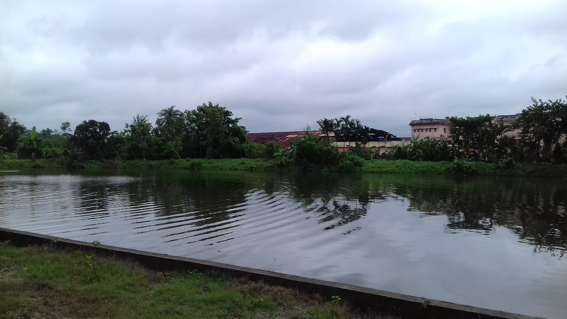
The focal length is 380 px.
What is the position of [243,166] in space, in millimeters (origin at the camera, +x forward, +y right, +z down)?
(42281, -4407, 730)

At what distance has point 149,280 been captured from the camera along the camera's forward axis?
4562 mm

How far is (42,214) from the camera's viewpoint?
11055mm

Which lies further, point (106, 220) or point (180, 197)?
point (180, 197)

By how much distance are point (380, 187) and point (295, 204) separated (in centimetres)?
959

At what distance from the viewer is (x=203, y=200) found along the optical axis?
14992mm

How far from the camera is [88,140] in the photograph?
46.0 m

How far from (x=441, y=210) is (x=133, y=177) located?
77.5 ft

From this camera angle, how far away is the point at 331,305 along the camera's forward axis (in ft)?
12.8

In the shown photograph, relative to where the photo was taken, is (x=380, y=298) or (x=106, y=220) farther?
(x=106, y=220)

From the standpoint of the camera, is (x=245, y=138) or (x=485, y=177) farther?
(x=245, y=138)

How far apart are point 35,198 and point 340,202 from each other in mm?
11969

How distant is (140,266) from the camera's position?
16.9ft

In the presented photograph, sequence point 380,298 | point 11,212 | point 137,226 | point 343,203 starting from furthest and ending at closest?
point 343,203
point 11,212
point 137,226
point 380,298

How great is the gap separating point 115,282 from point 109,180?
22.9 metres

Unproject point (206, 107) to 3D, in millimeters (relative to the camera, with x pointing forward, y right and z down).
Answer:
(46062, -9316, -6264)

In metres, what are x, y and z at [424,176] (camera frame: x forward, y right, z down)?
(32.50, 12.05, 1.46)

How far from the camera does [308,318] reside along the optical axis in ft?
11.9

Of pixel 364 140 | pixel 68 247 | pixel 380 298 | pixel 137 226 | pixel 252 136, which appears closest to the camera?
pixel 380 298

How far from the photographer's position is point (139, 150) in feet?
163

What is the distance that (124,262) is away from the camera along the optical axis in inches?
205

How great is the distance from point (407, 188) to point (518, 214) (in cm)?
910

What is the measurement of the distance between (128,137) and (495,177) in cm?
4211
